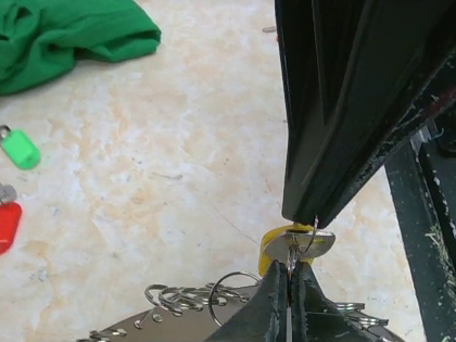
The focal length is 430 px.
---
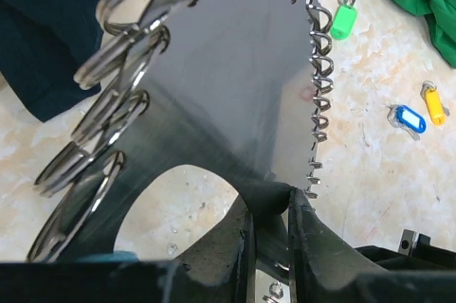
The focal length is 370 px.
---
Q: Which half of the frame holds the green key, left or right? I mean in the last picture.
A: right
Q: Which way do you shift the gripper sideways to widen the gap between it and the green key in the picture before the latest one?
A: right
